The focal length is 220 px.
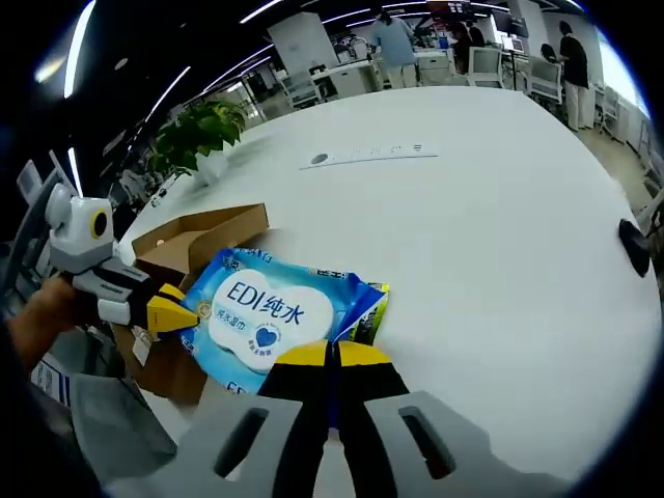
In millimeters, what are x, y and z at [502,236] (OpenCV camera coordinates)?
(198, -11, 199)

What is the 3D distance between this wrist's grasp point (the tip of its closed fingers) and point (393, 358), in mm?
76

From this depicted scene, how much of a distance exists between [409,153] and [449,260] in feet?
0.79

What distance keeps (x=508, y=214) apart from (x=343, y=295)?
239 millimetres

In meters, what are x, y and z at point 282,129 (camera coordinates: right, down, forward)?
(-0.202, -0.465, 0.774)

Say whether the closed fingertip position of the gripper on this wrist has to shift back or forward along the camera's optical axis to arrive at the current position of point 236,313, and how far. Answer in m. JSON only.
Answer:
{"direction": "forward", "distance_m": 0.025}

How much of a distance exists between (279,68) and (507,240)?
625.0cm

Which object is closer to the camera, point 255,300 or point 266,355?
point 266,355

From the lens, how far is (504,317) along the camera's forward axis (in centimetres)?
14.9

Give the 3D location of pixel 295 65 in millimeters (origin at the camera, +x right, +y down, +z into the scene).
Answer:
(-937, -4430, 4001)

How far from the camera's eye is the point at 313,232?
31.0cm

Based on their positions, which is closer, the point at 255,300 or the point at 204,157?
the point at 255,300

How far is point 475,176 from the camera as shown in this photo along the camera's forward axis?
27.0 cm

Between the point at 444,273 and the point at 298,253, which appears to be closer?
the point at 444,273

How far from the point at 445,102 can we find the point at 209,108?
2.419ft

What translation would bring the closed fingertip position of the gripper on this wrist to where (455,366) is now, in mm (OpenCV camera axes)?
(94, 49, 17)

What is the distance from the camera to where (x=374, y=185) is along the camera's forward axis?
1.091 feet

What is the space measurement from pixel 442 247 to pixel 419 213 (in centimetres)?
6.2

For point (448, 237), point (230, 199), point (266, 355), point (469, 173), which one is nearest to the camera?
point (266, 355)

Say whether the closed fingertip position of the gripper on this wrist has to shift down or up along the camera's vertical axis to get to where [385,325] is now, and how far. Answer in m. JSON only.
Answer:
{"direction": "down", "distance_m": 0.021}

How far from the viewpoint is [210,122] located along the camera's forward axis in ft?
1.66

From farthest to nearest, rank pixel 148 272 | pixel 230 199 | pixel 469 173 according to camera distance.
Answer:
pixel 230 199 > pixel 148 272 > pixel 469 173

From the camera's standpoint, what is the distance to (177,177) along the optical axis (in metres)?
1.14

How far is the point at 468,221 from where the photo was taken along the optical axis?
0.755 feet

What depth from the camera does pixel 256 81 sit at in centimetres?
456.1

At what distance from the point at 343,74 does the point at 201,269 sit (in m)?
3.12

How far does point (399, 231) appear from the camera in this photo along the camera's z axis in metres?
0.26
